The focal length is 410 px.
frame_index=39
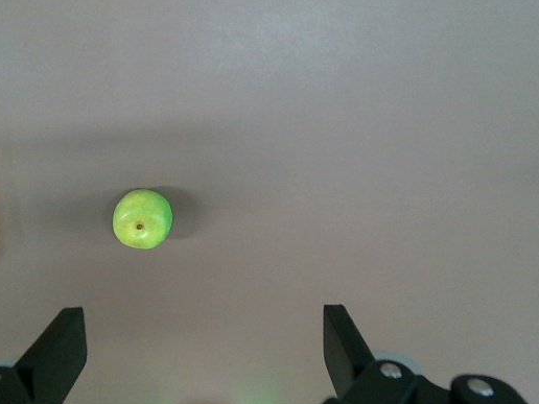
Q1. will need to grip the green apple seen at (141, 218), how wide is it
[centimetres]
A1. 7.9 centimeters

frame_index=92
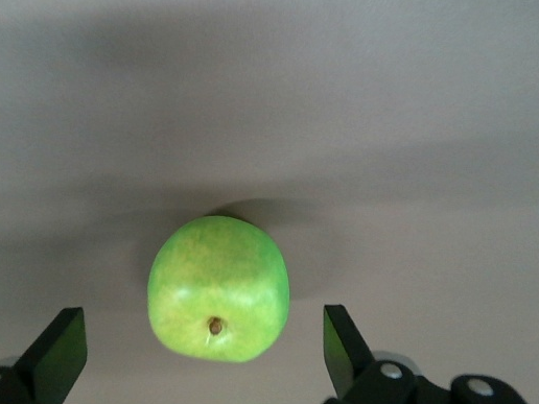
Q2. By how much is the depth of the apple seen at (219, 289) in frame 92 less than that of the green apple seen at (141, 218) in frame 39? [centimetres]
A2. 33.5 centimeters

